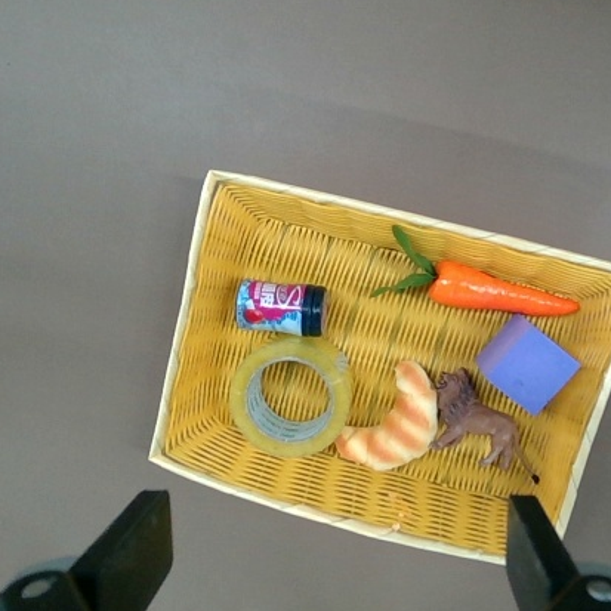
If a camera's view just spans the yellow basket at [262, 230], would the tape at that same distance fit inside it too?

yes

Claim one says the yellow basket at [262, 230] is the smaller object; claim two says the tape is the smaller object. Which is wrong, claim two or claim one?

claim one

